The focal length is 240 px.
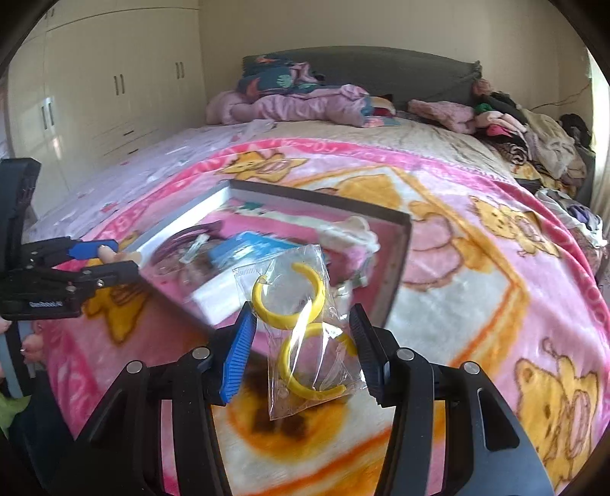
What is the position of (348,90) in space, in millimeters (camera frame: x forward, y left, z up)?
(1002, -239, 835)

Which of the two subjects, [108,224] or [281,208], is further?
[108,224]

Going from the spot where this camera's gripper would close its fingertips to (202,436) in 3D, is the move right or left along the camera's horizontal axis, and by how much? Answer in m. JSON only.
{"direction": "left", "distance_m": 0.025}

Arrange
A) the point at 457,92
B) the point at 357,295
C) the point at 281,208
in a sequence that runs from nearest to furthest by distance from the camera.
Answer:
1. the point at 357,295
2. the point at 281,208
3. the point at 457,92

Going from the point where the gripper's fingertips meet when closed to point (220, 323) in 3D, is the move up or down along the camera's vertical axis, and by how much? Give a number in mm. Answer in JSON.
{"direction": "down", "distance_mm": 31}

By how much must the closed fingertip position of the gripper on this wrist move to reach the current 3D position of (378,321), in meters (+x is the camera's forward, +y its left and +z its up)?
(0.063, -0.065, -0.025)

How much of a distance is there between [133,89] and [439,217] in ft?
8.580

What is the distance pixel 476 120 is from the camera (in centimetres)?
105.6

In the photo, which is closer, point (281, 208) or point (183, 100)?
point (281, 208)

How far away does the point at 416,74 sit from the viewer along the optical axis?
127.1 cm

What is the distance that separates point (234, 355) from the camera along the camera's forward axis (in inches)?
3.06

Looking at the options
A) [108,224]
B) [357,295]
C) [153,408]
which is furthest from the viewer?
[108,224]

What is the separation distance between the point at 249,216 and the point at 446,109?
1.495 m

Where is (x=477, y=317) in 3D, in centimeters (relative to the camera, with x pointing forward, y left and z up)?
(18.2, -17.6, -6.7)

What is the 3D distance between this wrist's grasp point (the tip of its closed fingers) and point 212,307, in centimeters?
11.4

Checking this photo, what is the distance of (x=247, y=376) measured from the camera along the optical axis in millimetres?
165

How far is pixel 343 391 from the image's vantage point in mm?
94

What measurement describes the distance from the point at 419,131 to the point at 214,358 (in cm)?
130.0

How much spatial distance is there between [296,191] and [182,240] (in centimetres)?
17.4

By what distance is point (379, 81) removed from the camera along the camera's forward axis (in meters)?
1.432

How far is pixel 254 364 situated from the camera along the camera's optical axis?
172mm

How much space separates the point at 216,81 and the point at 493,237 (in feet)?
9.900

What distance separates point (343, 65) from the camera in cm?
147.5

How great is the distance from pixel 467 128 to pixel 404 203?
1.367 m

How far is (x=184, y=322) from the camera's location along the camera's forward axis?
0.204 meters

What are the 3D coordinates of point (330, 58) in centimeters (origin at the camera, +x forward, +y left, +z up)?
(148.0, -23.5, 162.4)

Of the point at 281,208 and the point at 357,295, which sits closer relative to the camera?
the point at 357,295
